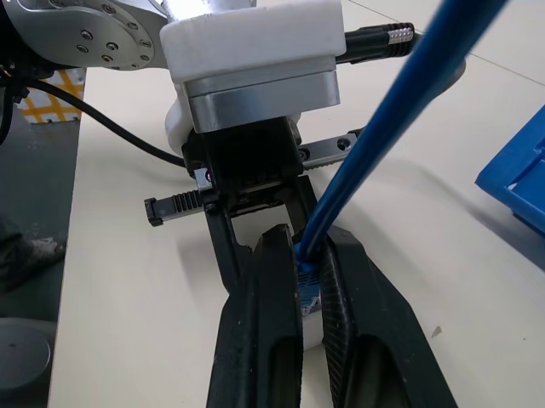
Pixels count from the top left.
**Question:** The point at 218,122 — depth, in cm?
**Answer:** 8.9 cm.

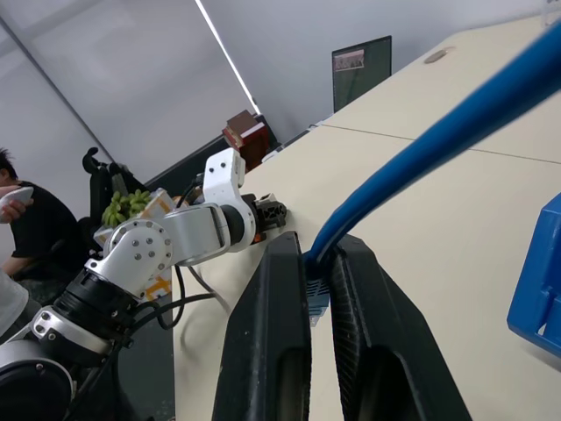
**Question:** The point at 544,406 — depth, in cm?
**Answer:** 17.3 cm.

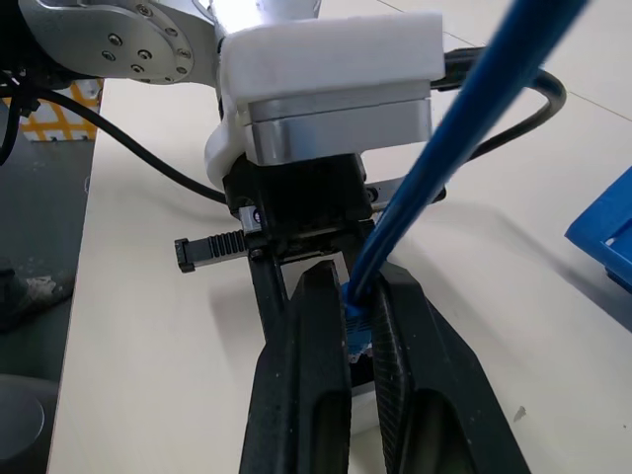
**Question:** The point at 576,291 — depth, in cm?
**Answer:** 18.7 cm.

